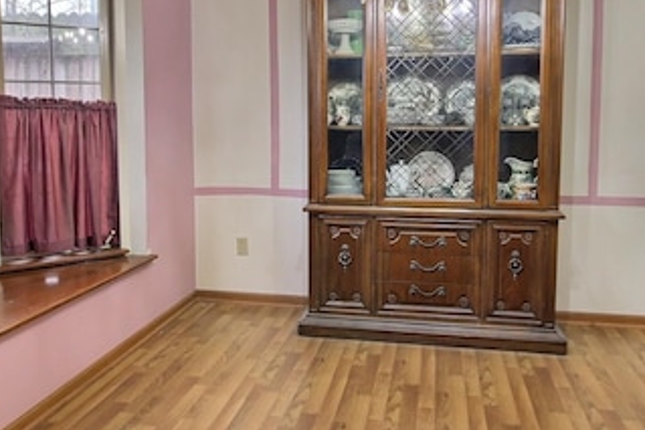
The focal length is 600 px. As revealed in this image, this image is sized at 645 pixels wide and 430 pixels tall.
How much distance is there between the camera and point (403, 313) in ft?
11.3

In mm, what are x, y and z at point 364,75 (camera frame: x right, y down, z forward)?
(231, -784, 3266)

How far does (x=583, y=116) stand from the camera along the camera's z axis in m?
3.51

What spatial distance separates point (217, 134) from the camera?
12.8 ft

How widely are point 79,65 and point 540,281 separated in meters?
2.75

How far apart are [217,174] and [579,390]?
2402mm

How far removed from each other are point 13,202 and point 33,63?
2.39ft

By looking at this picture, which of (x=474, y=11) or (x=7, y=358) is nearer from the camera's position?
(x=7, y=358)

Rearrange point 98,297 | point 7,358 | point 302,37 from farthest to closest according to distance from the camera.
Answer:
1. point 302,37
2. point 98,297
3. point 7,358

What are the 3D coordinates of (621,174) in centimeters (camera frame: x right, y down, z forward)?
(172, -25, 353)

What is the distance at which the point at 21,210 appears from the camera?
2.99 meters

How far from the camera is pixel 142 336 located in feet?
11.0

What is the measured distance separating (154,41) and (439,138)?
1.71 metres

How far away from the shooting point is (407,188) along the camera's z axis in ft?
11.2

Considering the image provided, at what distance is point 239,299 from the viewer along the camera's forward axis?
13.3 feet

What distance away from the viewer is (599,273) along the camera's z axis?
3647 millimetres

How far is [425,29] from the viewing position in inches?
127

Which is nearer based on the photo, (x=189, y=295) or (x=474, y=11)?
(x=474, y=11)

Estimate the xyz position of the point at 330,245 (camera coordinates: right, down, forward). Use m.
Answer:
(0.04, 0.16, 3.46)

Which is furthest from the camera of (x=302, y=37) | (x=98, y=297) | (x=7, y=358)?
(x=302, y=37)

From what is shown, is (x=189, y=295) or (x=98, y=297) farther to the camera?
(x=189, y=295)

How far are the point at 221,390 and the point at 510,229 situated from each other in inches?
66.6

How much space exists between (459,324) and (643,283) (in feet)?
3.81
